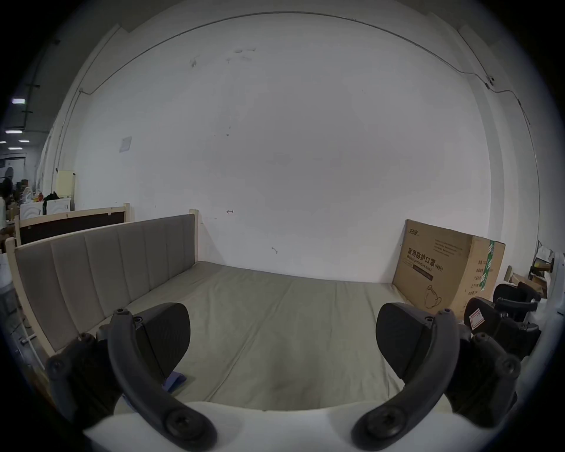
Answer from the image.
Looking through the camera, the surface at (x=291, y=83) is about 932 mm away.
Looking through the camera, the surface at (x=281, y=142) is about 1012 mm away.
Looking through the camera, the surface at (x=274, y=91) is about 954 mm away.
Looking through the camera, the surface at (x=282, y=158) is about 1028 mm away.
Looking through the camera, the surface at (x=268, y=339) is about 522 mm away.
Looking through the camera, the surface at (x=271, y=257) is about 1126 mm away.
